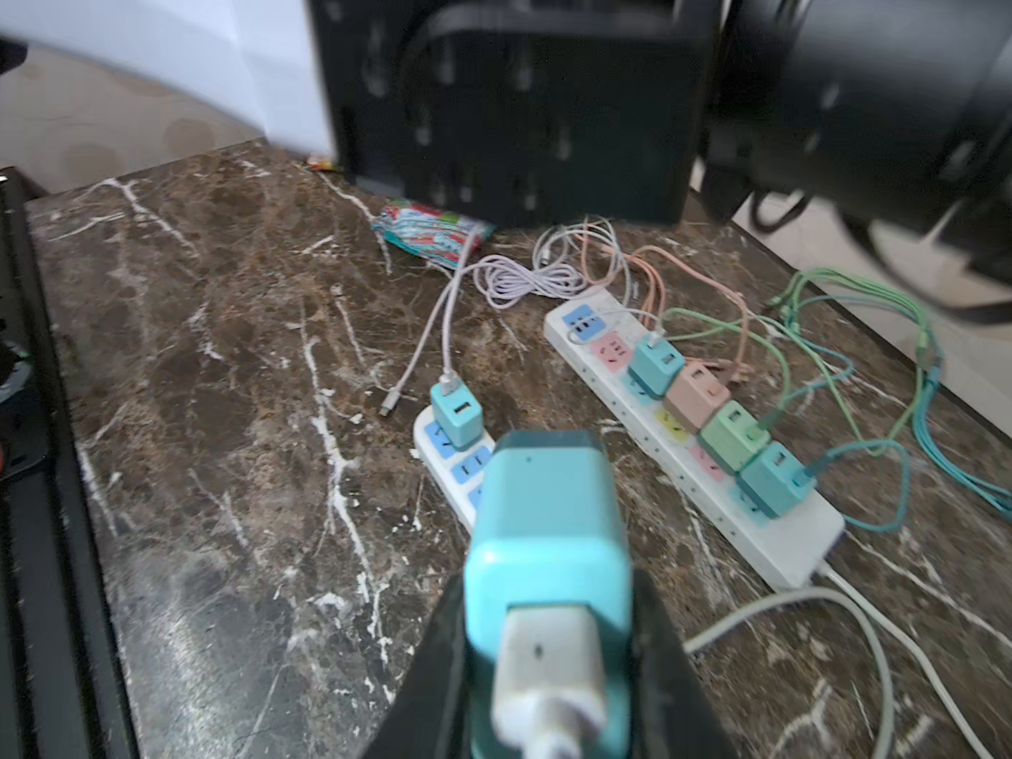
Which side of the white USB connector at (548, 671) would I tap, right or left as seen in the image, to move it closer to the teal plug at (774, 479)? left
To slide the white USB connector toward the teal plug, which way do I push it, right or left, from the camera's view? right
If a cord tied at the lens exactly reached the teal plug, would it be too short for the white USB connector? no
